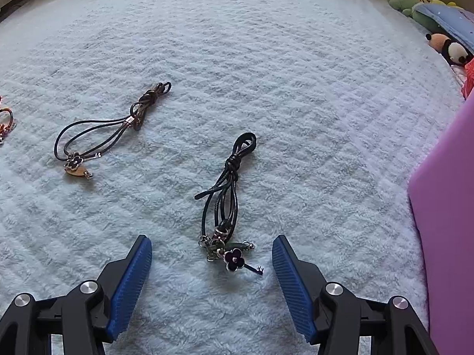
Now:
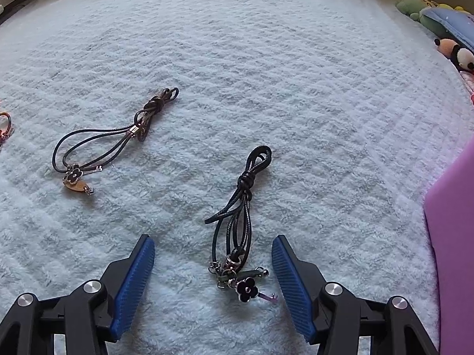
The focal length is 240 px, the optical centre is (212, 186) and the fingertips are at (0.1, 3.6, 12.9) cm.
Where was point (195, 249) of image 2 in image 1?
[187, 224]
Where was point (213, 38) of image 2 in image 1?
[204, 35]
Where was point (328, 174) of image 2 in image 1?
[311, 158]
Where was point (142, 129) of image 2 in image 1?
[137, 119]
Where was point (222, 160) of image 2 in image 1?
[211, 146]
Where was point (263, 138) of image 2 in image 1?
[249, 126]
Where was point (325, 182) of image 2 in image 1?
[308, 165]
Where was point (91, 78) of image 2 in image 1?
[89, 75]
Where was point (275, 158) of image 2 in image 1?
[260, 144]
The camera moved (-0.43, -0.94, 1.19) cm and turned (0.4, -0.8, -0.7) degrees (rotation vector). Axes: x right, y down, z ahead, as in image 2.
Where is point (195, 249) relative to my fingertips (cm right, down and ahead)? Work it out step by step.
Same point in image 1: (187, 224)
Lens distortion: small
Corrected for the turn = (187, 224) rotated by (-0.4, 0.8, 0.7) degrees = (190, 225)
Parallax in y = 225 - 249 = -24 px
Pixels from centre = 225 - 186 = 39 px
Depth = (focal length * move down - pixels from centre * move ahead) / parallax = (240 * (-0.94) - 39 * 1.19) / (-24) = (-225.6 - 46.41) / (-24) = -272.01 / (-24) = 11.3 cm
Right of the camera = (x - centre x) * depth / focal length = (195 - 212) * 11.3 / 240 = -0.8 cm
Down from the camera = (y - centre y) * depth / focal length = (249 - 186) * 11.3 / 240 = 3.0 cm
From the fingertips = (right, down, depth) - fingertips = (-0.8, 3.0, 11.3) - (0.1, 3.6, 12.9) = (-0.9, -0.6, -1.6) cm
Between the fingers? yes
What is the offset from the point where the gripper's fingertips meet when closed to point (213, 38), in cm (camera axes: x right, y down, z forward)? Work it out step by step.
Same point in image 1: (204, 35)
Lens distortion: too large to triangulate
Depth by eye ~ 22.5 cm
Right of the camera ~ 0.1 cm
Down from the camera ~ -16.1 cm
From the fingertips = (right, down, depth) - fingertips = (0.1, -16.1, 22.5) - (0.1, 3.6, 12.9) = (0.0, -19.7, 9.6) cm
Between the fingers? no
